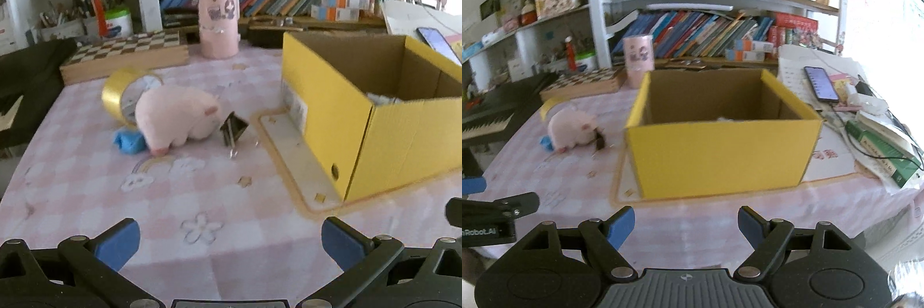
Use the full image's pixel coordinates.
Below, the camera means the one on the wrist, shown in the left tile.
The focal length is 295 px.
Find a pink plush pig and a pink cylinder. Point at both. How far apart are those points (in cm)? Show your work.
Pink plush pig: pixel (178, 119), depth ≈ 35.0 cm
Pink cylinder: pixel (218, 20), depth ≈ 56.6 cm
Offset across the image ≈ 23.2 cm
Depth offset = 56.6 - 35.0 = 21.6 cm
Straight-line distance = sqrt(offset across the image^2 + depth offset^2) = sqrt(23.2^2 + 21.6^2) = 31.7 cm
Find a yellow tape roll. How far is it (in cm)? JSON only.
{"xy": [121, 93], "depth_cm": 36.2}
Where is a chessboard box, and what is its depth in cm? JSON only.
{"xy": [125, 55], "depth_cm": 55.7}
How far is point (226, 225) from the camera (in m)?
0.280
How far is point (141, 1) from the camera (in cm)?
62.3
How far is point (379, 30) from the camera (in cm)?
78.6
